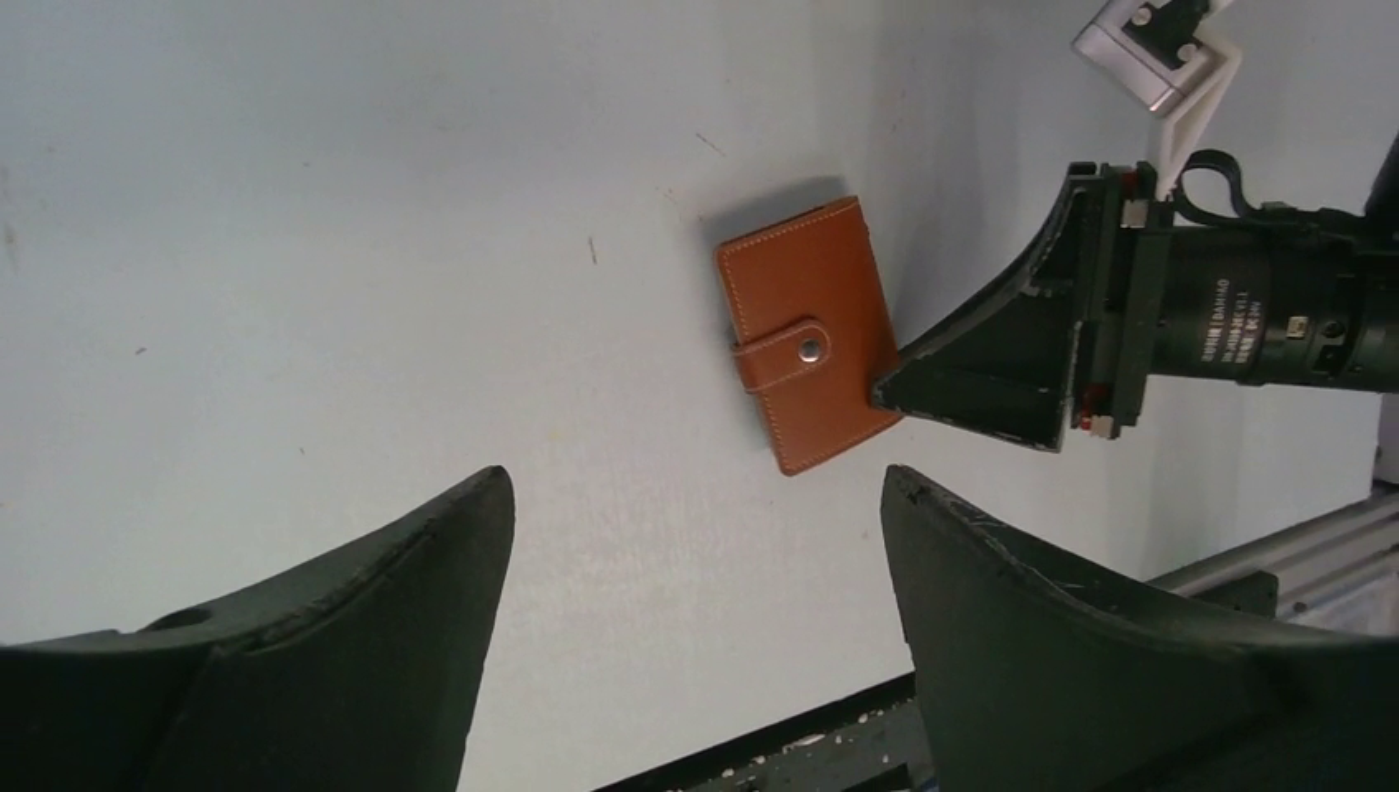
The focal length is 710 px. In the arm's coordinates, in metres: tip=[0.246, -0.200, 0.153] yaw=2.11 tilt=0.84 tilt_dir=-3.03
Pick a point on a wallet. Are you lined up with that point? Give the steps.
Wallet: at (814, 350)
Where the gripper would land if lowered straight down: (543, 397)
Error right in the picture ≈ 0.113 m
Error up in the picture ≈ 0.016 m
Picture right, in the arm's axes = (cos(yaw), sin(yaw)) = (cos(2.11), sin(2.11)) = (-0.513, 0.858)
Picture up, in the arm's axes = (-sin(yaw), cos(yaw)) = (-0.858, -0.513)
Move = error right * picture right + error up * picture up = 0.113 * (-0.513, 0.858) + 0.016 * (-0.858, -0.513) = (-0.072, 0.089) m
Target = tip + move = (0.246, -0.200) + (-0.072, 0.089) = (0.174, -0.111) m
Length of the move = sqrt((-0.072)^2 + 0.089^2) = 0.114 m
Lined up (within 0.02 m)? 0.114 >= 0.02, so no
